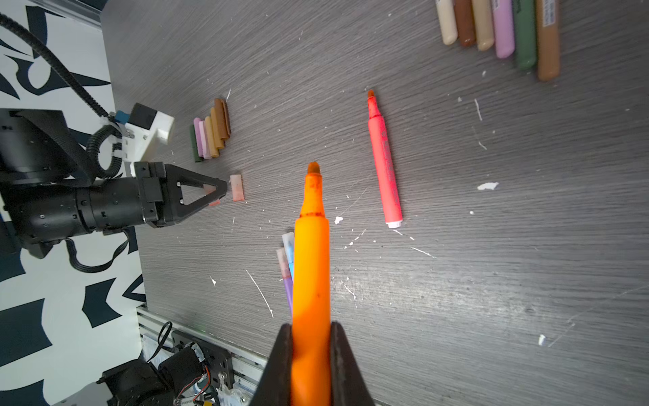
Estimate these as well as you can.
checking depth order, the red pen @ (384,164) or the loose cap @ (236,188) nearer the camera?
The red pen
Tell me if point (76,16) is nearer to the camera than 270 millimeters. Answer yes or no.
No
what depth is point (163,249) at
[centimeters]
53.5 centimeters
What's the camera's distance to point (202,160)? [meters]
0.404 meters
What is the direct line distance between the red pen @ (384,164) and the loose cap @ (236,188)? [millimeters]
225 millimeters
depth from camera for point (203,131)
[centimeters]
36.7 centimeters
